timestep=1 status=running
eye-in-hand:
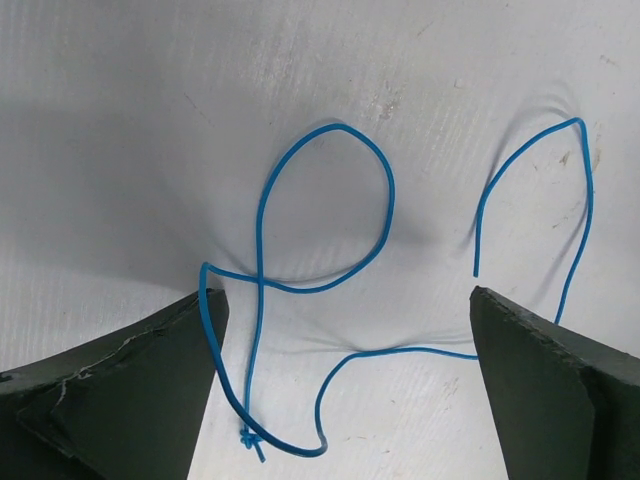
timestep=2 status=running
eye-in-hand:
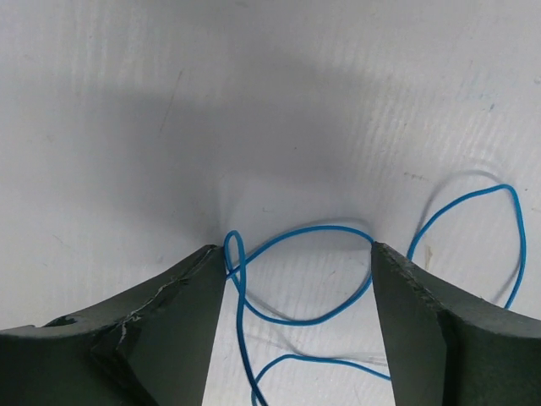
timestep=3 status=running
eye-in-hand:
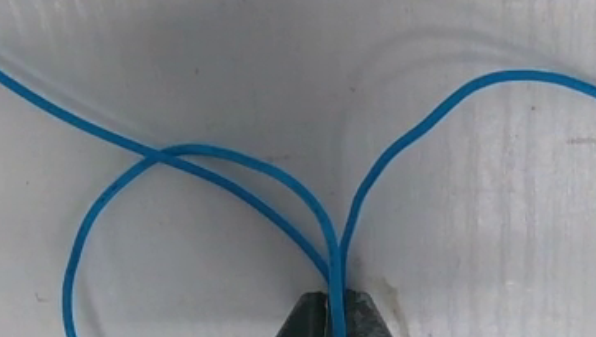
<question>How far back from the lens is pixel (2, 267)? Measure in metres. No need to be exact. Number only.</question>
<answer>0.15</answer>
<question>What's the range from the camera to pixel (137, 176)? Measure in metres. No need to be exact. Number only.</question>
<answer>0.14</answer>
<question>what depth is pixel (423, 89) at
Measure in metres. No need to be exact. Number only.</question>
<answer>0.13</answer>
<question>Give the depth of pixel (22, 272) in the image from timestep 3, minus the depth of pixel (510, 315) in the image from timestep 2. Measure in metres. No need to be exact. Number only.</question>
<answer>0.08</answer>
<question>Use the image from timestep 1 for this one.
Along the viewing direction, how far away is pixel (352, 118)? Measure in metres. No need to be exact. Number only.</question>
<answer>0.14</answer>
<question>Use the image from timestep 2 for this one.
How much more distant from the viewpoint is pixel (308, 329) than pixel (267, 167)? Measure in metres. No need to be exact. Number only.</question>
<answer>0.03</answer>
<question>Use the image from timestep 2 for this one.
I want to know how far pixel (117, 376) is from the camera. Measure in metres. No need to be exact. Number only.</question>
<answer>0.06</answer>
